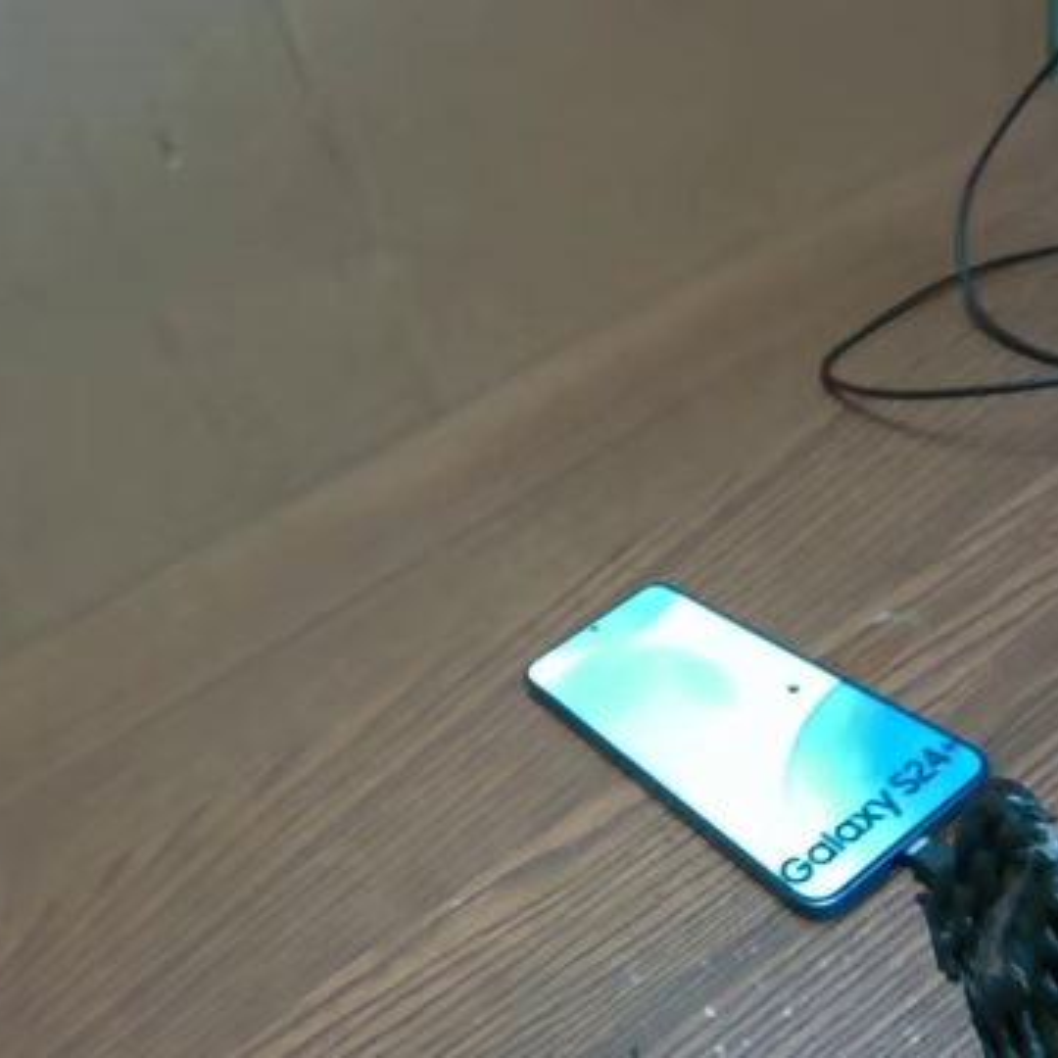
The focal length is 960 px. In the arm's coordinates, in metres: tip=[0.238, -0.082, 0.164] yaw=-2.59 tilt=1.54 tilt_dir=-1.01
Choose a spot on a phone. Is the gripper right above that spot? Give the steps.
Phone: at (812, 777)
Going straight down, the gripper lands: below the image
Offset right in the image ≈ 0.071 m
Offset up in the image ≈ 0.155 m
Image right, in the arm's axes = (cos(yaw), sin(yaw)) = (cos(-2.59), sin(-2.59)) = (-0.852, -0.524)
Image up, in the arm's axes = (-sin(yaw), cos(yaw)) = (0.524, -0.852)
Move = offset right × image right + offset up × image up = 0.071 × (-0.852, -0.524) + 0.155 × (0.524, -0.852) = (0.021, -0.169) m
New position = tip + move = (0.238, -0.082) + (0.021, -0.169) = (0.259, -0.251) m
Length of the move = √(0.021² + (-0.169)²) = 0.170 m
Lined up (within 0.02 m)? 0.170 ≥ 0.02, so no
